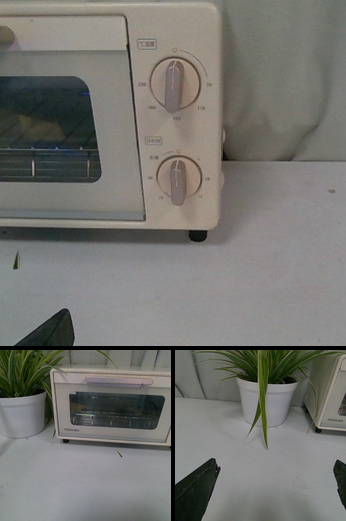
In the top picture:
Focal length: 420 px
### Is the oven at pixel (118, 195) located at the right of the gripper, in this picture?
no

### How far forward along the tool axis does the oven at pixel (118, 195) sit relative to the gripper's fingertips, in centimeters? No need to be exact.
24 cm

